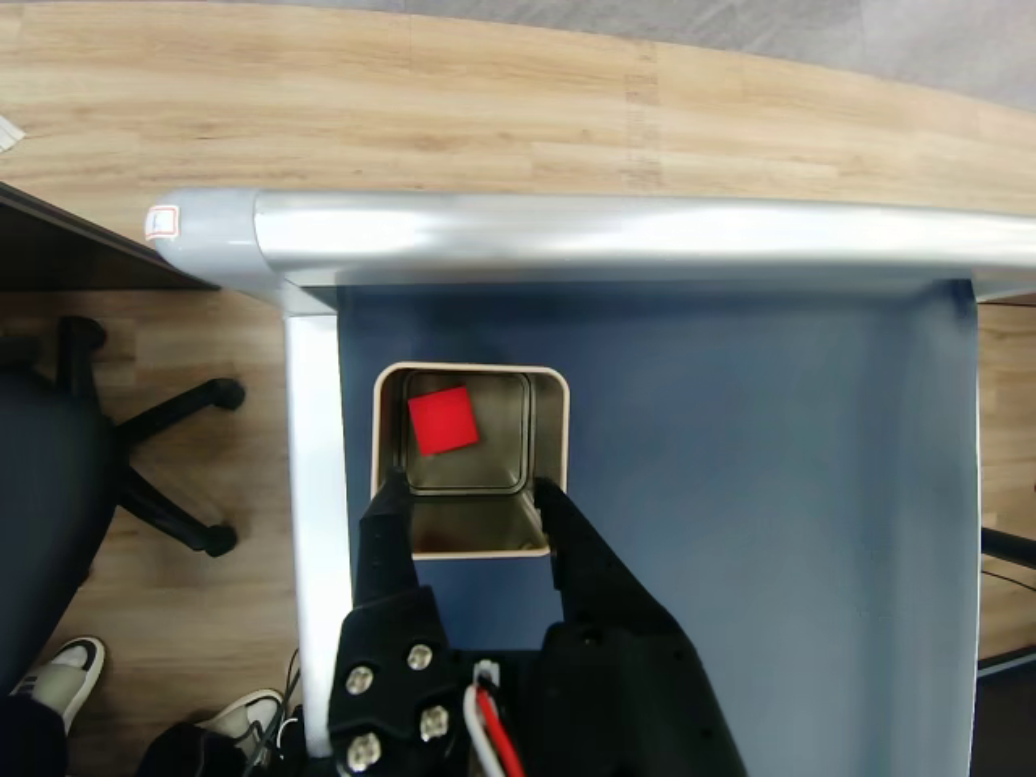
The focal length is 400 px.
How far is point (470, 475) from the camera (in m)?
0.236
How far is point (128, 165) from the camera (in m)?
0.753
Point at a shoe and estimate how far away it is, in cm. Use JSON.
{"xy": [57, 672], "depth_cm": 71.0}
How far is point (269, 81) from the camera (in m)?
0.781
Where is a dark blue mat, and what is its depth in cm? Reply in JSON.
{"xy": [745, 488], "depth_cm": 27.1}
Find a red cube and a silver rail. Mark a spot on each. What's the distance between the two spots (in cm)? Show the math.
Red cube: pixel (441, 420), depth ≈ 21.9 cm
Silver rail: pixel (318, 488), depth ≈ 22.4 cm
Offset across the image ≈ 8.0 cm
Depth offset = 22.4 − 21.9 = 0.5 cm
Straight-line distance = √(offset across the image² + depth offset²) = √(8.0² + 0.5²) = 8.0 cm
